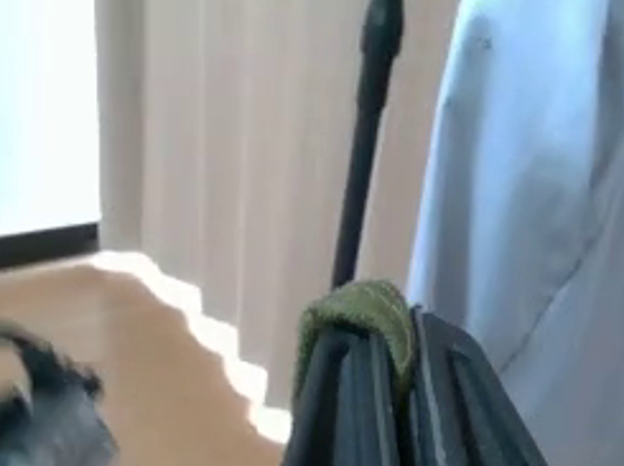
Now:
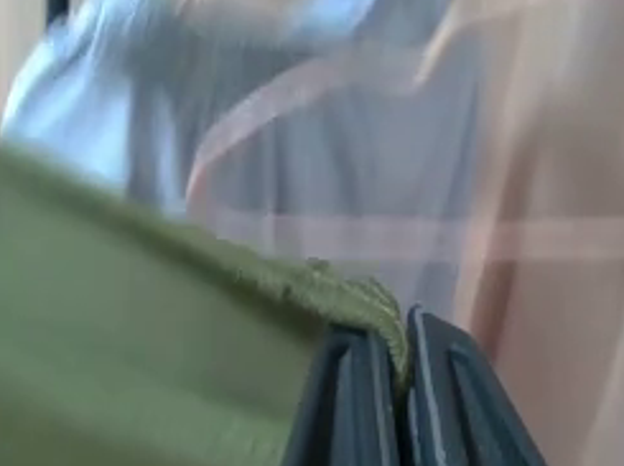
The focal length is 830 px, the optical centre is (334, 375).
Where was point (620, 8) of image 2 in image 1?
out of view
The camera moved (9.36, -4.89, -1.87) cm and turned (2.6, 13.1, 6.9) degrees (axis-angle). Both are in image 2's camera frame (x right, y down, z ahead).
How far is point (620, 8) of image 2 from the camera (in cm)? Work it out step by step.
Same point in image 1: out of view, so can't triangulate
Estimated depth ≈ 54.5 cm
